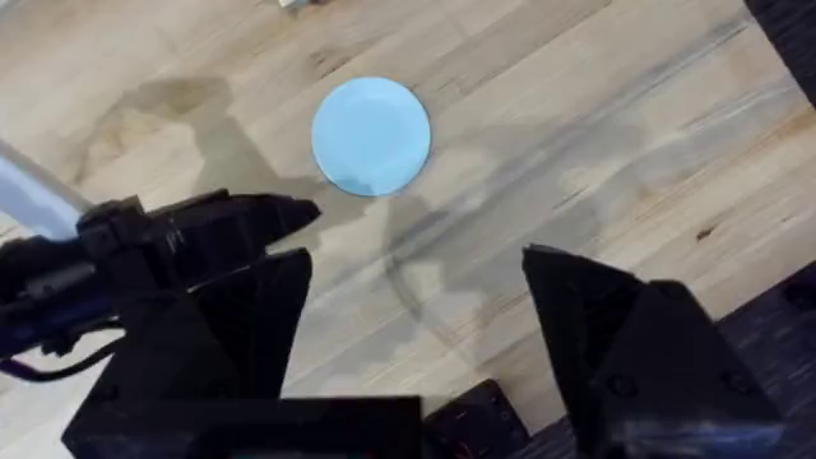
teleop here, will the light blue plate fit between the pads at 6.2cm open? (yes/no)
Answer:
no
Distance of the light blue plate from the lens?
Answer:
~45.2cm
